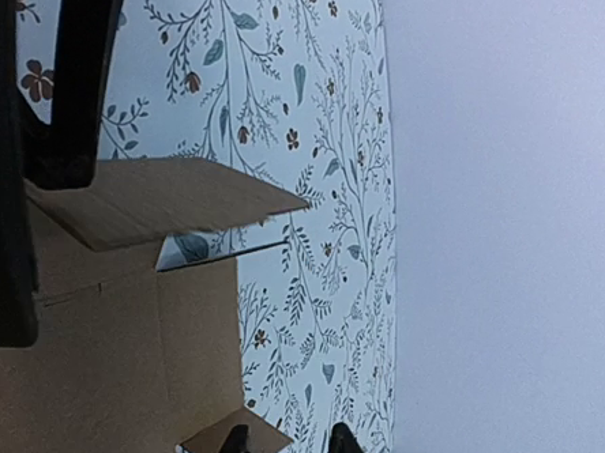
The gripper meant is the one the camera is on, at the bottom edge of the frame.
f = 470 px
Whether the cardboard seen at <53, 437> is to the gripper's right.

no

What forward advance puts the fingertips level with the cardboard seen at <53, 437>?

about 4.8 cm

